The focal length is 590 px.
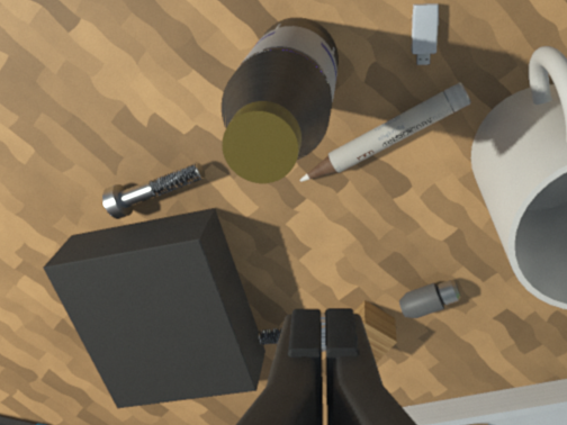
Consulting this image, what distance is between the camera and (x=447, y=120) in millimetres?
369

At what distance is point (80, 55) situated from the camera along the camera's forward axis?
14.89 inches

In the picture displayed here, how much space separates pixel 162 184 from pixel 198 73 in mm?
77

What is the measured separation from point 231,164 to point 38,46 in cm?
21.3

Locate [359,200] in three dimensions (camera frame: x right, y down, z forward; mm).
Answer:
(52, -8, 401)

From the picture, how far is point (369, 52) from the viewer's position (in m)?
0.355

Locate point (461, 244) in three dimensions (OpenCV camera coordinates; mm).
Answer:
(124, 22, 407)

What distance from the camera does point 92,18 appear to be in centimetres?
36.7

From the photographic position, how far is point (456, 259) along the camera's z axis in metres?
0.413

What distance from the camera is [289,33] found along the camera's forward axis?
307mm

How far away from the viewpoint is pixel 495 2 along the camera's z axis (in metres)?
0.334

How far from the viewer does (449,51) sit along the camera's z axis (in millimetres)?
349

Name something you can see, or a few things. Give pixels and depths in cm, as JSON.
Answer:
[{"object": "marker", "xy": [393, 132], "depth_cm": 36.2}, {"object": "bolt", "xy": [147, 190], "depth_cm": 39.7}, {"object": "plug", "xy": [424, 32], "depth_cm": 33.9}, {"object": "bottle", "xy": [279, 100], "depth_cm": 24.1}]

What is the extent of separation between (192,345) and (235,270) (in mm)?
61
